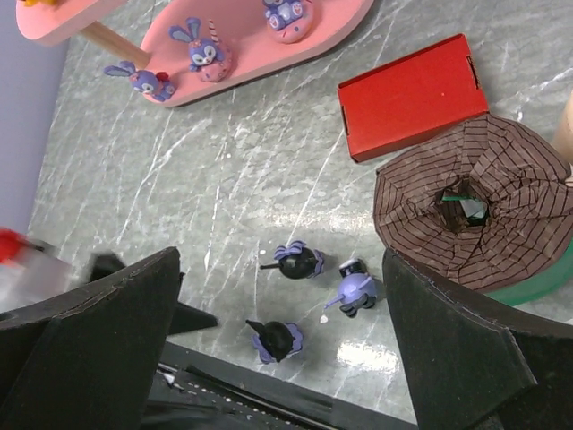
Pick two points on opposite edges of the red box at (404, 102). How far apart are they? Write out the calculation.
Physical size ≈ 12.6 cm
Edges: (345, 127), (475, 73)
Size in pixels = √((475 - 345)² + (127 - 73)²) = 141 px
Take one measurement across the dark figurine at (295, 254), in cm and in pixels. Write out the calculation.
Physical size ≈ 3.8 cm
Edges: (288, 278), (300, 241)
Size in pixels = √((300 - 288)² + (278 - 241)²) = 39 px
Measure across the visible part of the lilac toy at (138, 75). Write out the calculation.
Physical size ≈ 8.0 cm
Edges: (117, 66), (174, 92)
Size in pixels = √((174 - 117)² + (92 - 66)²) = 63 px
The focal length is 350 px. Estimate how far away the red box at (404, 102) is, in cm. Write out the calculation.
Depth = focal length · physical size / size in pixels = 350 · 12.6 / 141 = 31.3 cm
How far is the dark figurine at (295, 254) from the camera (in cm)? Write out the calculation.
Depth = focal length · physical size / size in pixels = 350 · 3.8 / 39 = 34.1 cm
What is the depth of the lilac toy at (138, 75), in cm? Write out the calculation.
Depth = focal length · physical size / size in pixels = 350 · 8.0 / 63 = 44.4 cm
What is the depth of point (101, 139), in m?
0.635
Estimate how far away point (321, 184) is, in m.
0.394
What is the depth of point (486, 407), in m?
0.070
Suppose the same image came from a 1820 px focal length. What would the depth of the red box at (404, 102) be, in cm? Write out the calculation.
Depth = focal length · physical size / size in pixels = 1820 · 12.6 / 141 = 162.6 cm
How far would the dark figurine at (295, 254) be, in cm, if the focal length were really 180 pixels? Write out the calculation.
Depth = focal length · physical size / size in pixels = 180 · 3.8 / 39 = 17.5 cm
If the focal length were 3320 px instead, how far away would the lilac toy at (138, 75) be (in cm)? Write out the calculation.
Depth = focal length · physical size / size in pixels = 3320 · 8.0 / 63 = 421.6 cm
